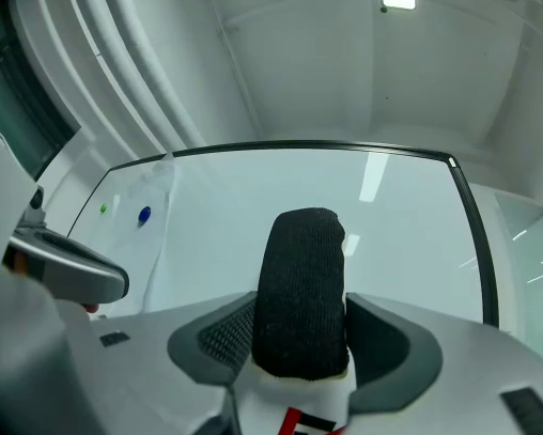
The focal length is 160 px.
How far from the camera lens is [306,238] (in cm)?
11.3

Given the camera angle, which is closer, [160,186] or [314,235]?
[314,235]

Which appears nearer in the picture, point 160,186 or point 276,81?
point 160,186

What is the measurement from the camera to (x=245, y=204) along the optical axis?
7.85 inches

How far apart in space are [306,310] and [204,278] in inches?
4.53

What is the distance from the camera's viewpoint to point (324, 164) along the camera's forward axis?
0.198 meters

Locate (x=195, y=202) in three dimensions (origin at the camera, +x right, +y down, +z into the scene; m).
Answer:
(-0.114, -0.021, 0.234)

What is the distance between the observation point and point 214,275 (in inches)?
6.34

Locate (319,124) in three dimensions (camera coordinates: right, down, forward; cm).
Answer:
(55.0, -114.1, 173.1)

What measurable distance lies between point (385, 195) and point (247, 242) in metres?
0.158

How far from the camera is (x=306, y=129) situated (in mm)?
1845

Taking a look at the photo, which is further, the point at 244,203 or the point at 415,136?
the point at 415,136

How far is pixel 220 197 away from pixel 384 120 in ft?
7.013

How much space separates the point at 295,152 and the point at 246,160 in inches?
3.13

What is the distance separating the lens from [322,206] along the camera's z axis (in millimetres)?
164

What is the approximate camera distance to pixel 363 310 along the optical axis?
0.242 ft

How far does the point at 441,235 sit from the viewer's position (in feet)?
0.339

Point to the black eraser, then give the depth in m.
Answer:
(301, 289), 0.098 m
